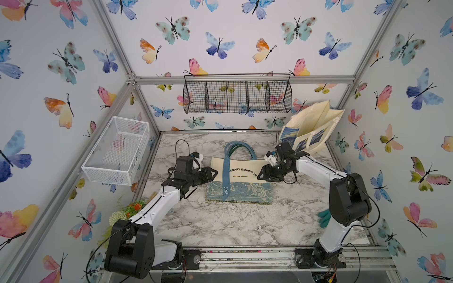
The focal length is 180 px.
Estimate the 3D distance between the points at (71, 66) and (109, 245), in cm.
63.8
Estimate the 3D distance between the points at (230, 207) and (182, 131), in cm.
66.6
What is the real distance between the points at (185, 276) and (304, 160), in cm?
65.8
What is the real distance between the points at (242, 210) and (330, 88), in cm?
84.1
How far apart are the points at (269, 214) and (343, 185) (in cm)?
46.7
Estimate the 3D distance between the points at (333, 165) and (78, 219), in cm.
126.4
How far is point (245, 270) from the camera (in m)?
0.73
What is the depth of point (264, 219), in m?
0.87
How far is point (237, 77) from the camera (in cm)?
93.0
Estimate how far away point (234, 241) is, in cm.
80.4
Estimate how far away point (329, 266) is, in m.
0.73
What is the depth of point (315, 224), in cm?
84.9
